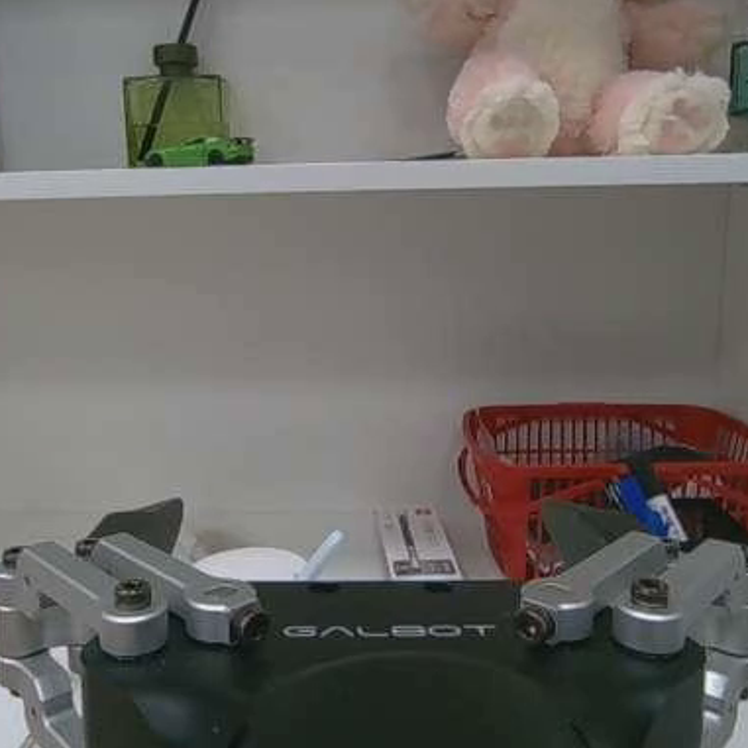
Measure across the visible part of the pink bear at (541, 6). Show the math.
True size ≈ 22.8 cm
Edge pixels: (413, 8), (703, 4)
Size in pixels = √((703 - 413)² + (8 - 4)²) = 290 px
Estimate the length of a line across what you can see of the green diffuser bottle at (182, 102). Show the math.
True size ≈ 9.4 cm
Edge pixels: (124, 106), (226, 100)
Size in pixels = √((226 - 124)² + (106 - 100)²) = 102 px
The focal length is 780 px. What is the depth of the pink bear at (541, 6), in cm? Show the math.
Depth = focal length · true size / size in pixels = 780 · 22.8 / 290 = 61.3 cm
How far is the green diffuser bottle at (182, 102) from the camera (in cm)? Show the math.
Depth = focal length · true size / size in pixels = 780 · 9.4 / 102 = 71.9 cm
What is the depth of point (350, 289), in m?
0.759
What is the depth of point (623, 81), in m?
0.568
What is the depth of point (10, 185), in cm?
51.9
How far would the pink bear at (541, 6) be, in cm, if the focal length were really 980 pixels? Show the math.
Depth = focal length · true size / size in pixels = 980 · 22.8 / 290 = 77.0 cm
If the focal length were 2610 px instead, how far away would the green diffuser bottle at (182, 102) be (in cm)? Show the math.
Depth = focal length · true size / size in pixels = 2610 · 9.4 / 102 = 240.5 cm
